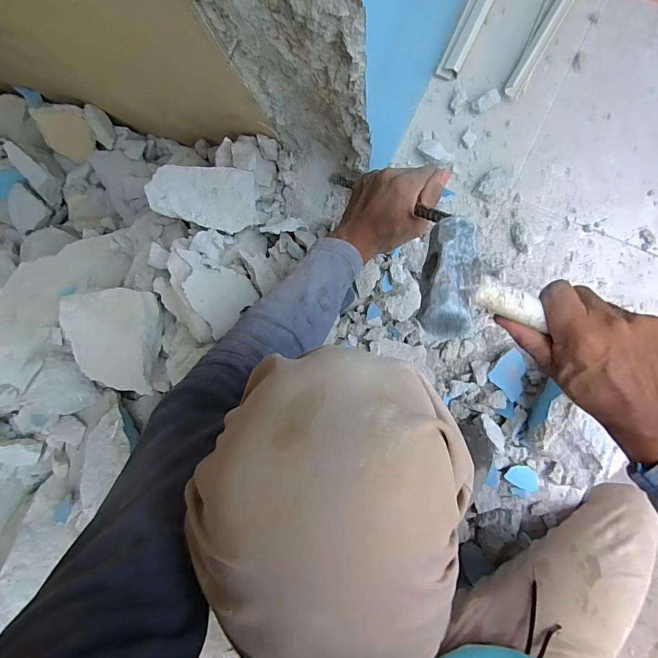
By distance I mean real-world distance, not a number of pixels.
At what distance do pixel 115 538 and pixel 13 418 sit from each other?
0.77 metres

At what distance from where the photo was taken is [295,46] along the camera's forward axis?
1.213 feet

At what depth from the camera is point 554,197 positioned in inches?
25.24

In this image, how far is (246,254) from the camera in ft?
1.95

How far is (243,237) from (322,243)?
20.7 cm

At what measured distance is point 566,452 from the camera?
59.1 cm

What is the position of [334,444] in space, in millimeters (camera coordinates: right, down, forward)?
(2, 46, 163)

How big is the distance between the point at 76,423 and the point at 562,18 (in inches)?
41.75

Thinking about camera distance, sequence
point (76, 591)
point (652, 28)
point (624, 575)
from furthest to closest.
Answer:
point (652, 28)
point (624, 575)
point (76, 591)

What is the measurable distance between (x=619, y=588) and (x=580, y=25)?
2.703 ft

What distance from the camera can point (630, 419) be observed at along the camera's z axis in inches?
12.61

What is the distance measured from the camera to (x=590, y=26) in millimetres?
642

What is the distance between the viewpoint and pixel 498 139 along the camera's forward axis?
65.1cm

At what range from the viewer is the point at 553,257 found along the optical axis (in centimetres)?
64.0

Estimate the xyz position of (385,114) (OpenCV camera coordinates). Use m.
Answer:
(0.123, -0.465, 0.877)

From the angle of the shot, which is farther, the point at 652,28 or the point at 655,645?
the point at 655,645

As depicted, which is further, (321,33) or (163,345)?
(163,345)

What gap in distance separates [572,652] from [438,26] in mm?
1001

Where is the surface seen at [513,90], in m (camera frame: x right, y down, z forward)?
(0.294, -0.380, 0.644)

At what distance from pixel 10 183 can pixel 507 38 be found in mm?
1331

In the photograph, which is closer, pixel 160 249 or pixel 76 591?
pixel 76 591

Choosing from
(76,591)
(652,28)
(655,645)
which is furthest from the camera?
(655,645)

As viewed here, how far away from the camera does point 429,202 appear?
0.45 metres
